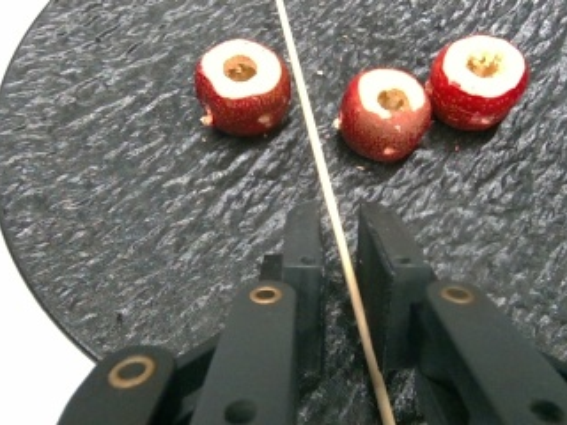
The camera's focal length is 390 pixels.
the fruit seen at x=243, y=84, width Roughly 2.9 cm.
How far off is the thin wooden skewer seen at x=376, y=376 from the fruit seen at x=243, y=84? 8.9 cm
depth of the thin wooden skewer Approximately 8.2 cm.
